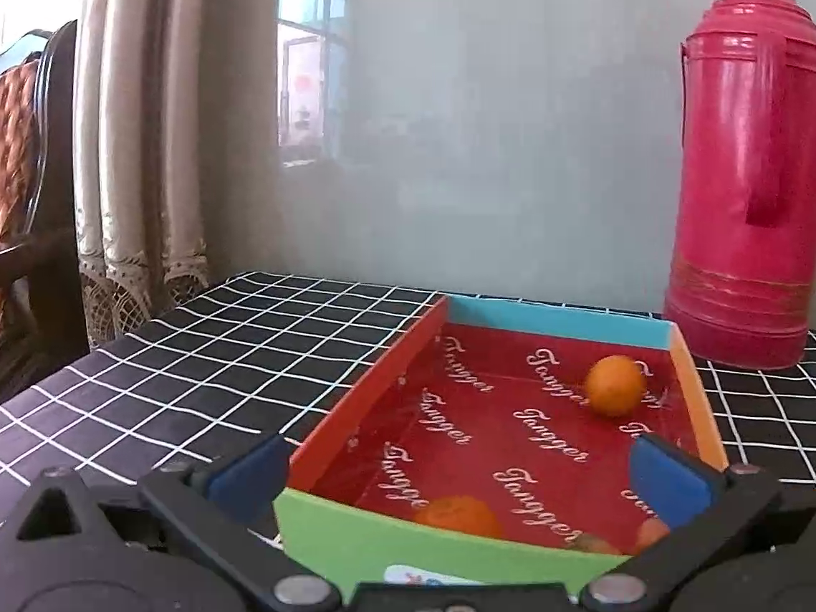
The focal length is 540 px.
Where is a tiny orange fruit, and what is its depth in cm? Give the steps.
Pixel: (616, 385)
Edge pixels: (606, 356), (623, 415)
Apparent size = sqrt((623 - 606)^2 + (415 - 356)^2) = 61 px
Physical size ≈ 4.1 cm
Distance = focal length * physical size / apparent size = 540 * 4.1 / 61 = 36.3 cm
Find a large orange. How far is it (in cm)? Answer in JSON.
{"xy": [461, 514], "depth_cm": 19.8}
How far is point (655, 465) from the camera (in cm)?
11.9
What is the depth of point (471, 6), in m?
0.542
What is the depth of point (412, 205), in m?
0.624
